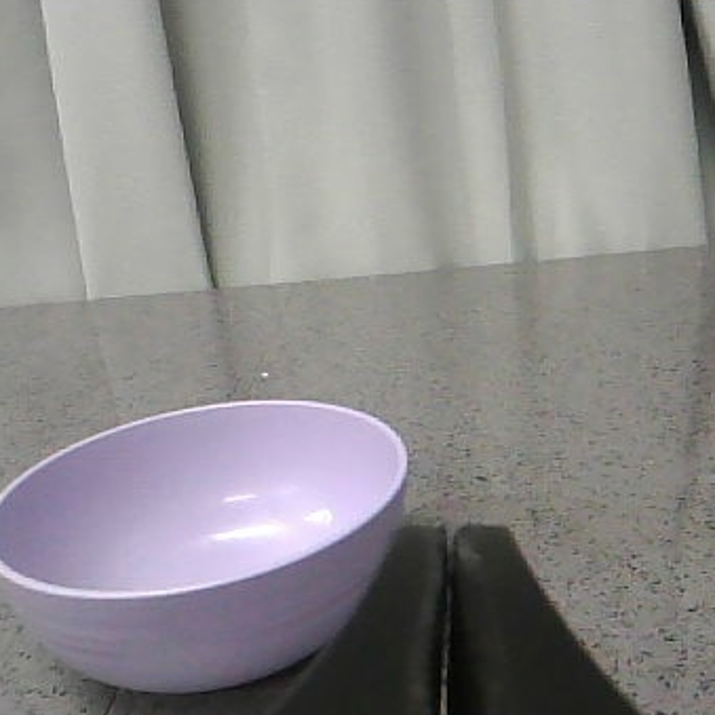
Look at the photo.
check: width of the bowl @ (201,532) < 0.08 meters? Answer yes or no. No
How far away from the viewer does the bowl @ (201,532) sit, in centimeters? About 38.7 centimeters from the camera.
